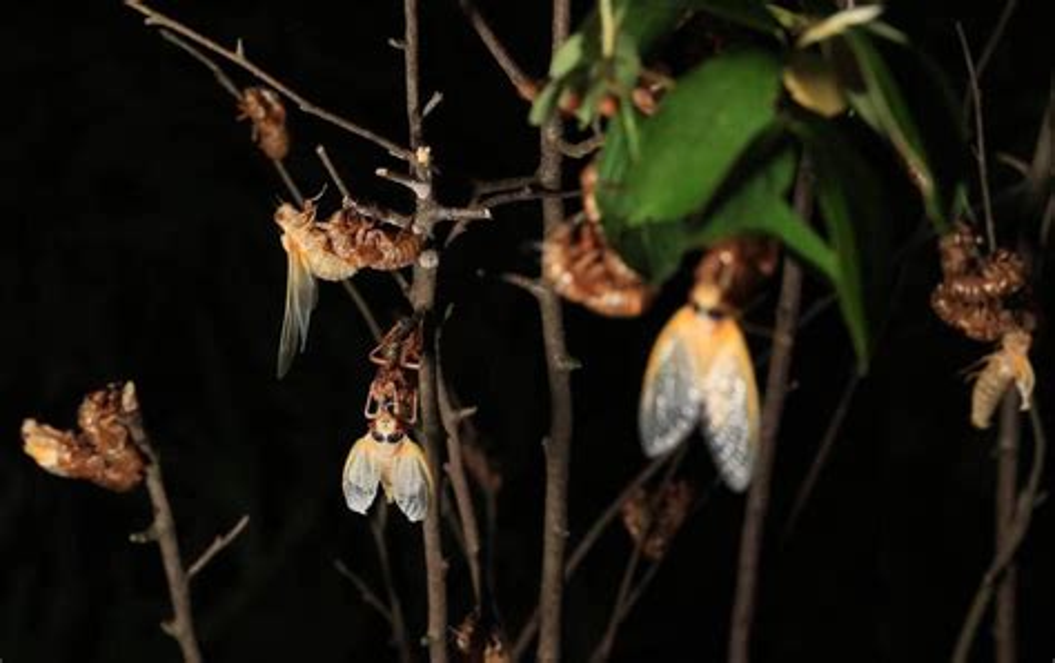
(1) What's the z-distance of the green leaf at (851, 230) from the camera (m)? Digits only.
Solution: 0.393
